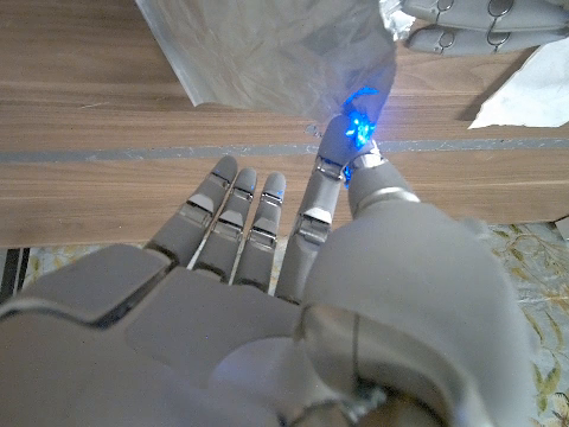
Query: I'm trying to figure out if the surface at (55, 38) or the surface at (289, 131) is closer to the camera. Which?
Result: surface at (55, 38)
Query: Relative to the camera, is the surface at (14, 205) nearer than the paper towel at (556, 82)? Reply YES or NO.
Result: NO
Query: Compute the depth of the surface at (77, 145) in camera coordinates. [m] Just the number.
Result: 0.277
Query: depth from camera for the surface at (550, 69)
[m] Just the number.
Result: 0.264
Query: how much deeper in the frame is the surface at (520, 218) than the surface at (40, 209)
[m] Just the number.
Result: 0.231
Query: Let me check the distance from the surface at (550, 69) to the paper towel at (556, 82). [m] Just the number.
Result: 0.024
